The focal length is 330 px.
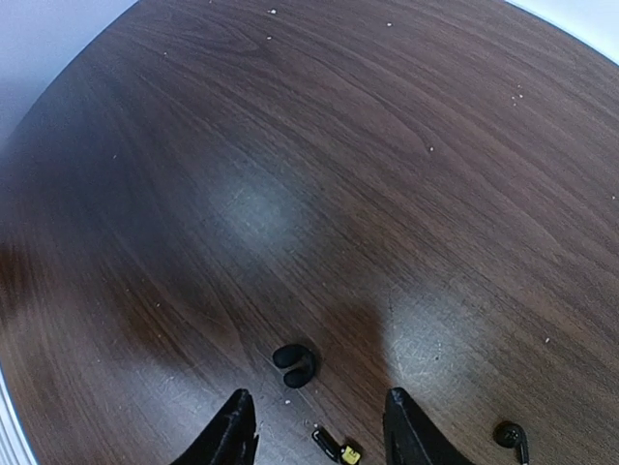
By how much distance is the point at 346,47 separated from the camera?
0.890 ft

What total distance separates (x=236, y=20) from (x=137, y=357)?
36.9 centimetres

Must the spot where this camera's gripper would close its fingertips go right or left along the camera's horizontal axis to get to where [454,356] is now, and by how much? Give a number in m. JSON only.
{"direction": "right", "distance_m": 0.079}

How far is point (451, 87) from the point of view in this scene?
232mm

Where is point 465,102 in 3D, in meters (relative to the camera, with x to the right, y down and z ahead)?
(0.119, -0.100, 0.225)

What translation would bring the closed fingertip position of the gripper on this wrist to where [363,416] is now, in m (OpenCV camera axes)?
(0.027, 0.052, 0.075)

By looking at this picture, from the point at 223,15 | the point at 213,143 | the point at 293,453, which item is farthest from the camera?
the point at 223,15

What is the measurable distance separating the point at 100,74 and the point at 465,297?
52.5 cm

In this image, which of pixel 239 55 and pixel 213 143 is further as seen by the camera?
pixel 239 55

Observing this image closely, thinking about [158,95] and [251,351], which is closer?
[251,351]

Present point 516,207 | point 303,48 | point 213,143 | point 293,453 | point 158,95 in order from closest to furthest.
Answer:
point 293,453, point 516,207, point 213,143, point 303,48, point 158,95

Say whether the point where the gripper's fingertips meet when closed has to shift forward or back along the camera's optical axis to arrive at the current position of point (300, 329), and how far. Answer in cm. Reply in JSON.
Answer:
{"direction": "forward", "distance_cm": 10.1}

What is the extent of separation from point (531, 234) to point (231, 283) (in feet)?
0.660

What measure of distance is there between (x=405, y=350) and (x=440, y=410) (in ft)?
0.139

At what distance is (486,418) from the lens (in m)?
0.150

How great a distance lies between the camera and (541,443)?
134 millimetres

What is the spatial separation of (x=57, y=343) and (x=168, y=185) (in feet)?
0.617

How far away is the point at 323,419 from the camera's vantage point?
0.560 feet

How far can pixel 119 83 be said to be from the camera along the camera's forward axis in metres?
0.344

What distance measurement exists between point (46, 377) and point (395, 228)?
340 mm

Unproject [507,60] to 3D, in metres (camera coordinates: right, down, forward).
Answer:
(0.174, -0.152, 0.232)

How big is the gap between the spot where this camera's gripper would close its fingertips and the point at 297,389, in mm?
98

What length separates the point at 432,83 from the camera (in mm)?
237

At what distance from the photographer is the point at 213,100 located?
0.282 metres

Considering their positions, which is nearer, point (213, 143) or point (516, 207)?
point (516, 207)

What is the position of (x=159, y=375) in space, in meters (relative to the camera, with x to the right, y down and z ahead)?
(-0.110, 0.103, 0.200)

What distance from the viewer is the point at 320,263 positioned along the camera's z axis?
0.205 m
